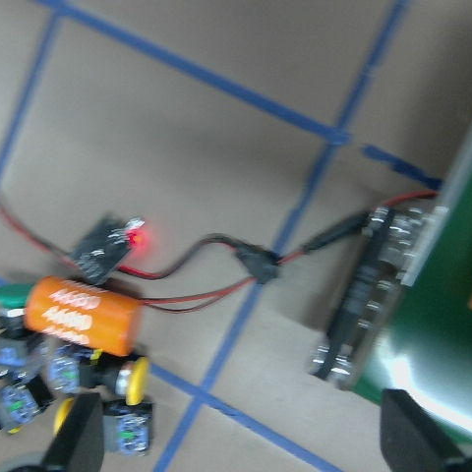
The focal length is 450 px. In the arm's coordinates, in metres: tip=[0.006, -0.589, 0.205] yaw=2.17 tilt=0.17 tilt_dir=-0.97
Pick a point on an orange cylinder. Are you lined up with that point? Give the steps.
Orange cylinder: pixel (87, 315)
Spot straight below the gripper: (263, 281)
Error right in the image ≈ -0.132 m
Error up in the image ≈ -0.021 m
Image right, in the arm's axes = (cos(yaw), sin(yaw)) = (cos(2.17), sin(2.17)) = (-0.564, 0.826)
Image up, in the arm's axes = (-sin(yaw), cos(yaw)) = (-0.826, -0.564)
Move = error right · image right + error up · image up = -0.132 · (-0.564, 0.826) + (-0.021) · (-0.826, -0.564) = (0.092, -0.097) m
Target = tip + move = (0.006, -0.589) + (0.092, -0.097) = (0.098, -0.686) m
Length of the move = √(0.092² + (-0.097)²) = 0.134 m
Lined up (within 0.02 m)? 0.134 ≥ 0.02, so no
